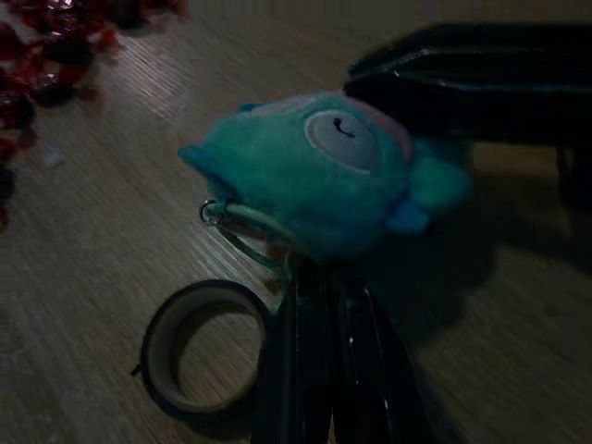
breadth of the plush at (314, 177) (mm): 68
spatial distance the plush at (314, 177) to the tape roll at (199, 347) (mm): 76
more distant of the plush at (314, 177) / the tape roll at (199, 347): tape roll
